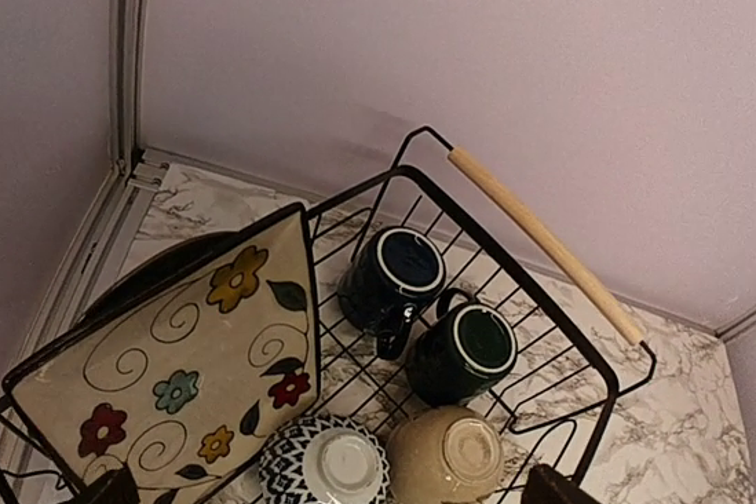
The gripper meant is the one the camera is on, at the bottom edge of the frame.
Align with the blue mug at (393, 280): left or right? right
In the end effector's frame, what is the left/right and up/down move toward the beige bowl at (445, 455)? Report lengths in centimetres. 9.9 centimetres to the right, 20.9 centimetres down
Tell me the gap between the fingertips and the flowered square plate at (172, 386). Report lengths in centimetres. ~21.6 centimetres
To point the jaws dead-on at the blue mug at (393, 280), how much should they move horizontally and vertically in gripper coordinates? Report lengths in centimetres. 6.0 centimetres to the right, 10.2 centimetres down
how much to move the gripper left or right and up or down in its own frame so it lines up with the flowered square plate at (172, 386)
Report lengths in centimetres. 9.9 centimetres to the left, 10.6 centimetres down
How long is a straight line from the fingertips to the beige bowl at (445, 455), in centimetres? ~30.1 centimetres
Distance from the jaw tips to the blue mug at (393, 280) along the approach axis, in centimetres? ~30.3 centimetres
